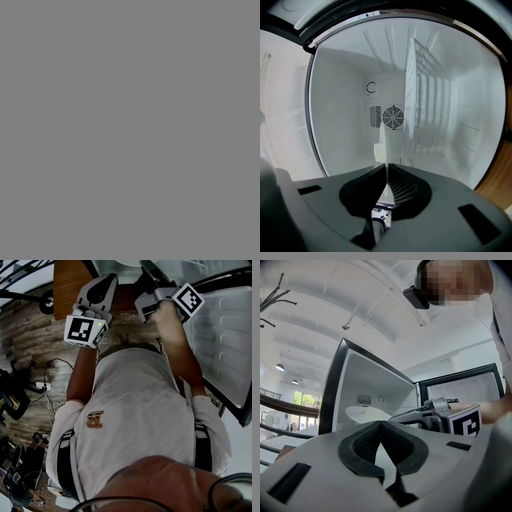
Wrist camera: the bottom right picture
Is distance camera to the point at (335,346) smaller than 1 m?
[a] Yes [b] No
b
The point at (316,364) — depth?
[a] 3.68 m [b] 1.85 m [c] 7.32 m
a
The point at (399,435) and the point at (396,339): how much farther off is the second one?
[a] 3.17 m [b] 1.60 m
a
What's the camera's distance to the point at (359,404)?
[a] 0.33 m [b] 0.03 m [c] 0.16 m [d] 0.07 m
a
How far is the point at (396,339) located from the point at (365,339)?
[a] 1.50 m [b] 2.39 m
a
